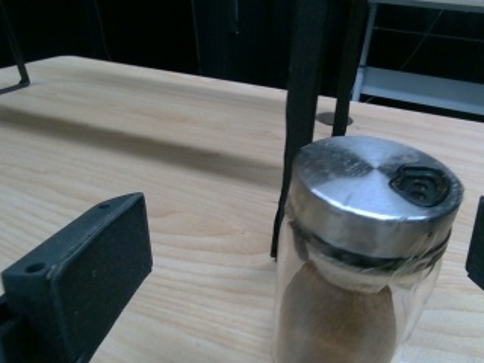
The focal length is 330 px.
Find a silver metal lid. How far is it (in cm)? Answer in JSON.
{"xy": [375, 198], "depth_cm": 9.4}
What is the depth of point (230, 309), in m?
0.182
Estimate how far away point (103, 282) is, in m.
0.070
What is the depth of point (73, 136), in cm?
34.6
